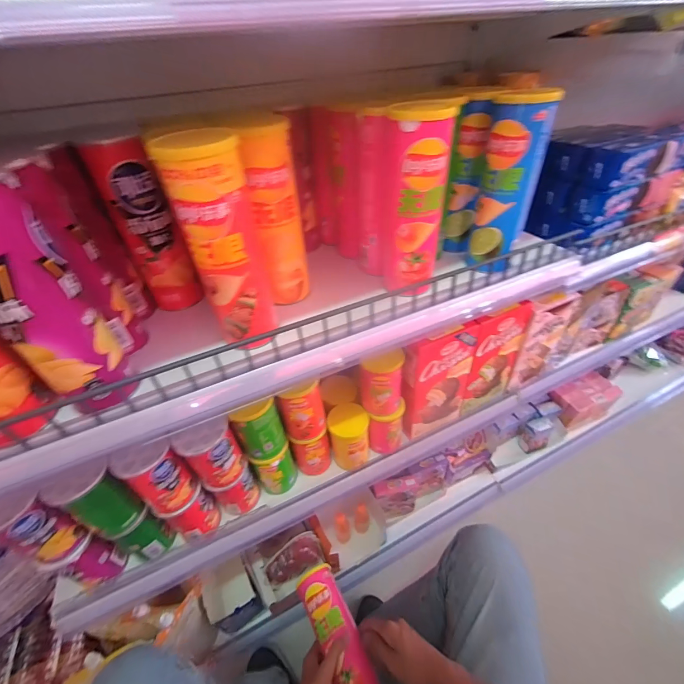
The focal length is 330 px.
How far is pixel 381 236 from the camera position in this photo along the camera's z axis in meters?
0.438

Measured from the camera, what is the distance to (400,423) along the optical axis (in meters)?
0.602

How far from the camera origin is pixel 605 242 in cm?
55.9

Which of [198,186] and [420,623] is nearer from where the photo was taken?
[198,186]

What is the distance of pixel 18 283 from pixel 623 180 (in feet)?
2.493

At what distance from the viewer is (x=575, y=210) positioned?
0.574 metres

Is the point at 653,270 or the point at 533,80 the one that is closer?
the point at 533,80

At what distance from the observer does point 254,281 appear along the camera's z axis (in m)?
0.342

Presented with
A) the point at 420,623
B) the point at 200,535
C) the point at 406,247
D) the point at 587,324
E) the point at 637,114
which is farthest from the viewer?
the point at 637,114

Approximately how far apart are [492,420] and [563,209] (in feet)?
1.819

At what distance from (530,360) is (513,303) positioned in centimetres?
18.9

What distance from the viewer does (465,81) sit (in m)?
0.528

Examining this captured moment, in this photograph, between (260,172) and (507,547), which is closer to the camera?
(260,172)

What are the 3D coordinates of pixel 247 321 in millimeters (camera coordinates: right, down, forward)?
(-103, -23, 360)

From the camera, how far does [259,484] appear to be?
57.6 cm

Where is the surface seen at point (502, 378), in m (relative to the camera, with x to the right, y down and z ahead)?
(0.321, 0.072, 0.663)

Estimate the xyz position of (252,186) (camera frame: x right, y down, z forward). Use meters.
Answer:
(-0.095, -0.165, 0.352)

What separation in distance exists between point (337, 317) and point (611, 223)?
53.3 centimetres

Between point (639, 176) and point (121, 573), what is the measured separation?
3.361ft

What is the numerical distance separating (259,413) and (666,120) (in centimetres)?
148.7

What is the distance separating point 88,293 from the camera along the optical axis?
0.334 metres

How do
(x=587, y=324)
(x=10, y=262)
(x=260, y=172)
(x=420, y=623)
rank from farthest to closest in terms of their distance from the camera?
(x=587, y=324) > (x=420, y=623) > (x=260, y=172) > (x=10, y=262)

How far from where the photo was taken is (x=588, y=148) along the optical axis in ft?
1.733
